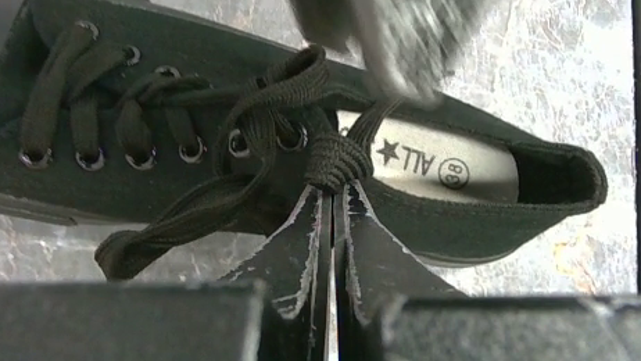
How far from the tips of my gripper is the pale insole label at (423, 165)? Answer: 8 centimeters.
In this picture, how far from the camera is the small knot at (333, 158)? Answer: 15 centimeters.
